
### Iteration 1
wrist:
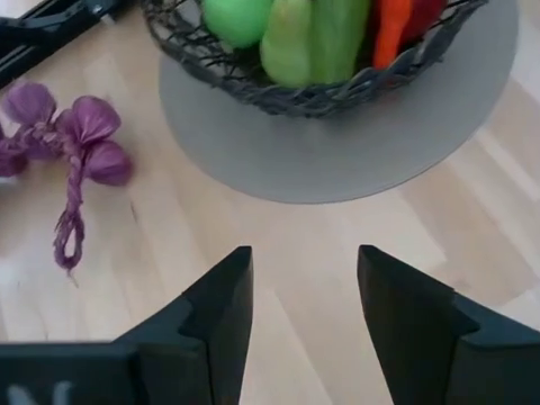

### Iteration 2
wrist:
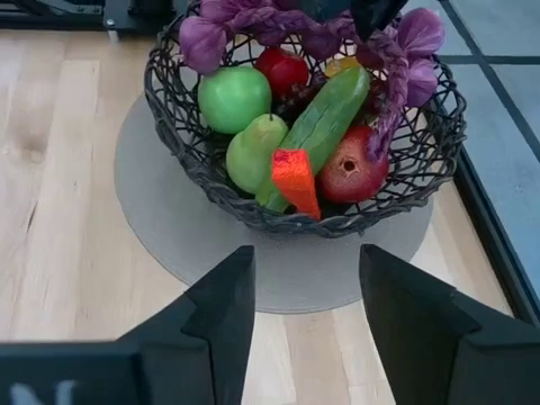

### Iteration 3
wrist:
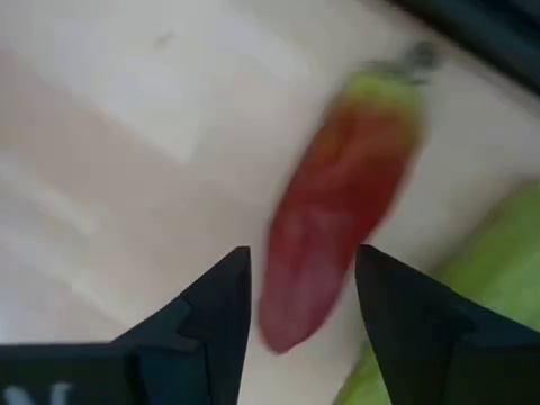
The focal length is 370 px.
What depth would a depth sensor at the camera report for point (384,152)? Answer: Approx. 0.130 m
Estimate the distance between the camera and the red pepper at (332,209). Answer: Approx. 0.137 m
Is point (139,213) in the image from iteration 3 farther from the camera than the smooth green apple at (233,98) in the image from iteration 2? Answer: Nope
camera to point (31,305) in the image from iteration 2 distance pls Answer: Approx. 0.318 m
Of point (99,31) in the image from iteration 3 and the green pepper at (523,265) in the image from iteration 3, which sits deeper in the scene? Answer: Point (99,31) in the image from iteration 3
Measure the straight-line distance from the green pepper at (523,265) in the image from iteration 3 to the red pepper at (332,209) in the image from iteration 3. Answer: Approx. 0.066 m
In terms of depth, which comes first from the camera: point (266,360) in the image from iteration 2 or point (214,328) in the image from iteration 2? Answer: Point (214,328) in the image from iteration 2
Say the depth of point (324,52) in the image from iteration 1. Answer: Approx. 0.295 m
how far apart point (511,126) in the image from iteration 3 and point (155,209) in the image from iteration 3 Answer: Approx. 0.150 m
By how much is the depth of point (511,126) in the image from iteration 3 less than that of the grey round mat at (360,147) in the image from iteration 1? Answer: 0.210 m
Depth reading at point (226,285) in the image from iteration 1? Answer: Approx. 0.078 m
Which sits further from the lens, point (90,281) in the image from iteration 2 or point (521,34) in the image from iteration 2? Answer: Point (521,34) in the image from iteration 2
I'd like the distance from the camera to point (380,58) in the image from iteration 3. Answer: Approx. 0.136 m
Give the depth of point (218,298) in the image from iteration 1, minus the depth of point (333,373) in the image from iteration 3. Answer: -0.100 m
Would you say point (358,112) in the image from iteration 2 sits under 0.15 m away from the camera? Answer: Nope
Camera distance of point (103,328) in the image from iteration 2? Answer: Approx. 0.318 m
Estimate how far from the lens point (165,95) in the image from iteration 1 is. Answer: Approx. 0.424 m
